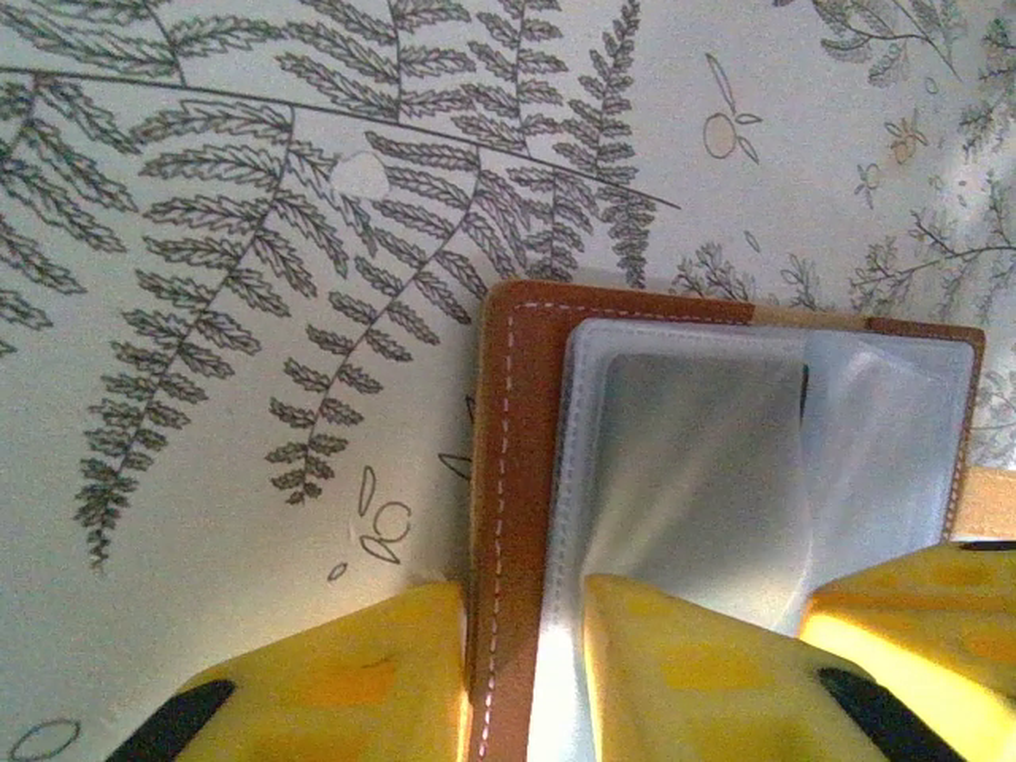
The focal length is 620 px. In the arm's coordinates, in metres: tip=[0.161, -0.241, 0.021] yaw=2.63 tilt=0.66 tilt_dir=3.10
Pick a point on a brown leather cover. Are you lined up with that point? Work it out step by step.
Brown leather cover: at (531, 316)
Spot straight below the gripper: (520, 604)
Gap right in the image ≈ 0.003 m
Gap up in the image ≈ 0.043 m
Image right, in the arm's axes = (cos(yaw), sin(yaw)) = (cos(2.63), sin(2.63)) = (-0.872, 0.490)
Image up, in the arm's axes = (-sin(yaw), cos(yaw)) = (-0.490, -0.872)
Move = gap right × image right + gap up × image up = 0.003 × (-0.872, 0.490) + 0.043 × (-0.490, -0.872) = (-0.024, -0.036) m
Target = tip + move = (0.161, -0.241) + (-0.024, -0.036) = (0.137, -0.277) m
Length of the move = √((-0.024)² + (-0.036)²) = 0.043 m
Lined up (within 0.02 m)? 0.043 ≥ 0.02, so no
